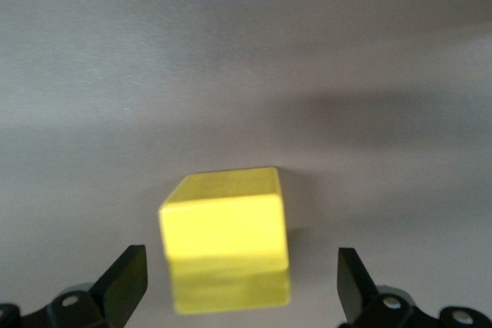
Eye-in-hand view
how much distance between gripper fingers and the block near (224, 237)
40 mm
